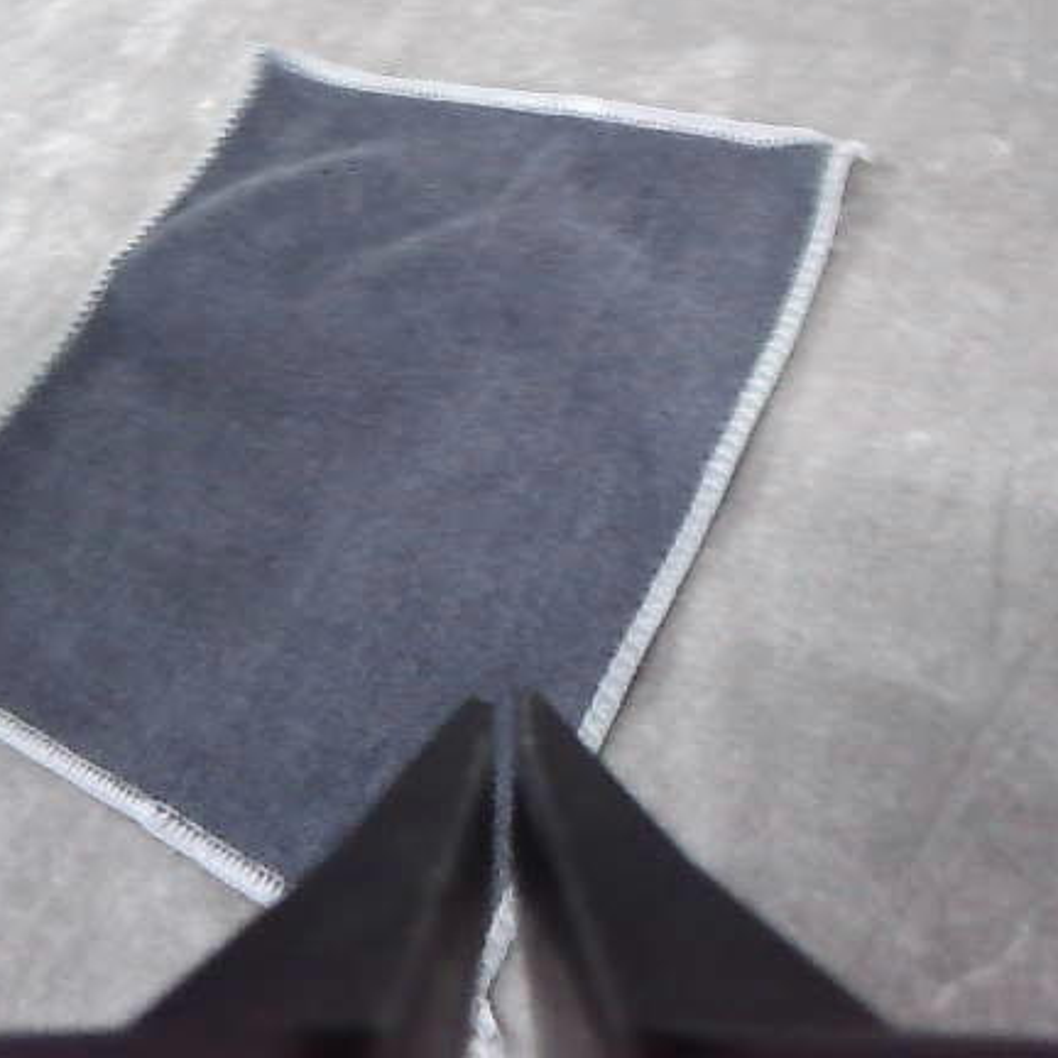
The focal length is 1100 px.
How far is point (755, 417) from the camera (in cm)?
27.8
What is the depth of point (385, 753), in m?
0.260
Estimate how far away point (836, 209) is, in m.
0.304
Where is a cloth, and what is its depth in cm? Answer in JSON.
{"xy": [361, 420], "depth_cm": 31.6}
